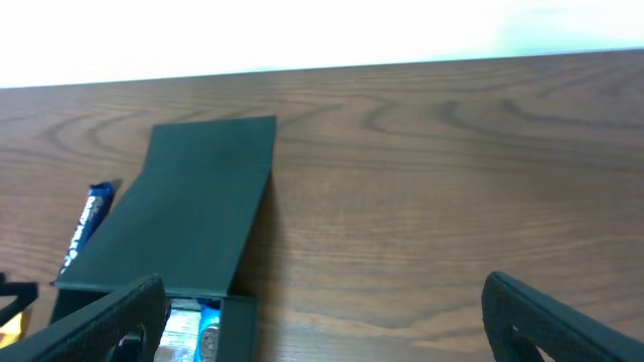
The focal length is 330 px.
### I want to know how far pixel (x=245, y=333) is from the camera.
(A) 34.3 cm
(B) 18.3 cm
(A) 34.3 cm

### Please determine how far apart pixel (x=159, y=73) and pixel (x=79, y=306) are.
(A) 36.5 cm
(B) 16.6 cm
(A) 36.5 cm

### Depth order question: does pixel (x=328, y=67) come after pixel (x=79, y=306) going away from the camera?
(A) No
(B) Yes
(B) Yes

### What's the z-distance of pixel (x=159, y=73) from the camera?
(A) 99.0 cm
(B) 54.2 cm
(B) 54.2 cm

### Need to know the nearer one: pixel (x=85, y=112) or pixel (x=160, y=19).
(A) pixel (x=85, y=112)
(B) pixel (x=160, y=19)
(B) pixel (x=160, y=19)

